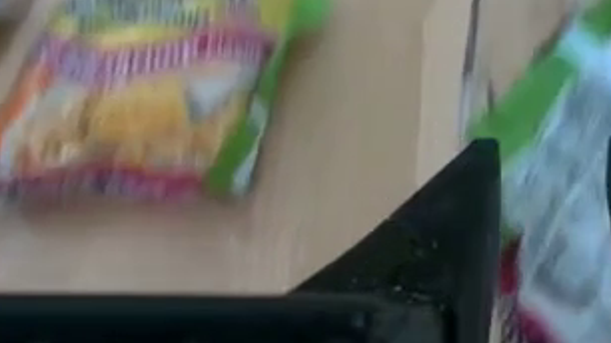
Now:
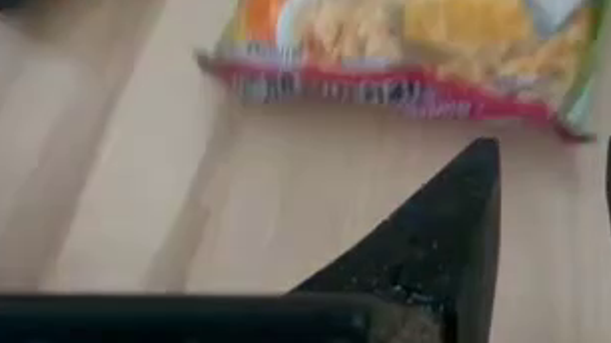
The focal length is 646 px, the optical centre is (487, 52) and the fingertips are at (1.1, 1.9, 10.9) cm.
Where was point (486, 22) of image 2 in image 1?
[152, 118]
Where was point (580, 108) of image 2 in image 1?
[240, 175]
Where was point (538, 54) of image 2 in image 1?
[190, 138]
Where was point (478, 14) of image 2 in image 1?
[146, 113]
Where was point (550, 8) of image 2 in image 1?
[203, 101]
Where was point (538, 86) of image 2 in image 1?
[187, 161]
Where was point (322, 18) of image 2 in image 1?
[34, 136]
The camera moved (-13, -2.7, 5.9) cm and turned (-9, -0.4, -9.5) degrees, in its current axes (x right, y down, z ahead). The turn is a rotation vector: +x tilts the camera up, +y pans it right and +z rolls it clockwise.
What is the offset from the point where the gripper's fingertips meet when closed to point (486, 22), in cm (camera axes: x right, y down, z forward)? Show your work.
In image 1: (152, 118)
Lens distortion: small
Corrected for the turn = (152, 118) rotated by (9, 0.4, 9.5) degrees = (159, -39)
Parallax in x = 159 - 486 = -327 px
Pixels from centre = 159 - 487 = -328 px
Depth = (focal length * move right - pixels from centre * move ahead) / parallax = (646 * (-13) - (-328) * 5.9) / (-327) = (-8398 - (-1935.2)) / (-327) = -6462.8 / (-327) = 19.8 cm
Right of the camera = (x - centre x) * depth / focal length = (486 - 487) * 19.8 / 646 = 0.0 cm
Down from the camera = (y - centre y) * depth / focal length = (22 - 52) * 19.8 / 646 = -0.9 cm
Offset = (right, down, depth) - fingertips = (0.0, -0.9, 19.8) - (1.1, 1.9, 10.9) = (-1.1, -2.8, 8.9) cm
Would closing now pinch that exact spot? no
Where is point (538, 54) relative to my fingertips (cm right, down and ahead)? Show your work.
In image 1: (190, 138)
Lens distortion: small
Corrected for the turn = (190, 138) rotated by (9, 0.4, 9.5) degrees = (195, -13)
Parallax in x = 195 - 538 = -343 px
Pixels from centre = 195 - 487 = -292 px
Depth = (focal length * move right - pixels from centre * move ahead) / parallax = (646 * (-13) - (-292) * 5.9) / (-343) = (-8398 - (-1722.8)) / (-343) = -6675.2 / (-343) = 19.5 cm
Right of the camera = (x - centre x) * depth / focal length = (538 - 487) * 19.5 / 646 = 1.5 cm
Down from the camera = (y - centre y) * depth / focal length = (54 - 52) * 19.5 / 646 = 0.1 cm
Offset = (right, down, depth) - fingertips = (1.5, 0.1, 19.5) - (1.1, 1.9, 10.9) = (0.4, -1.8, 8.6) cm
Would closing now pinch that exact spot? no
